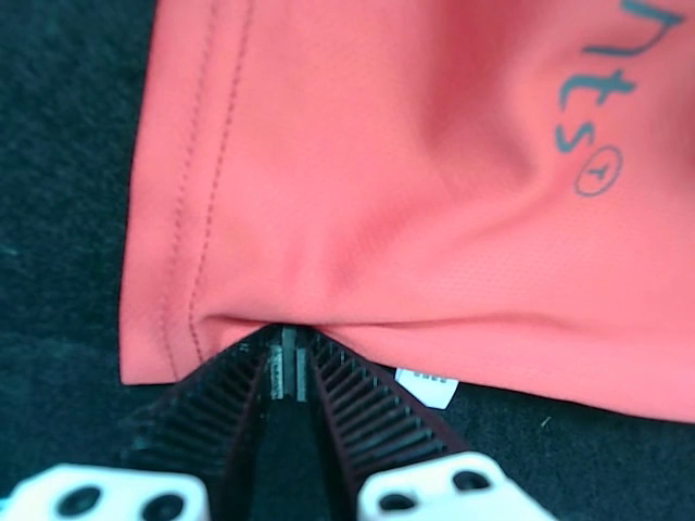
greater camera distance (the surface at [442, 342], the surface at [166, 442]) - the surface at [442, 342]
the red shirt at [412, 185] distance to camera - 129 mm
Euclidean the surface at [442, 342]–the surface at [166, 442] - 82 mm
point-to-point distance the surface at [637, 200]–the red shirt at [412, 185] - 65 mm
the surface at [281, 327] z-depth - 130 mm
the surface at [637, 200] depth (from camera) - 138 mm
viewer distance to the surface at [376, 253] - 130 mm
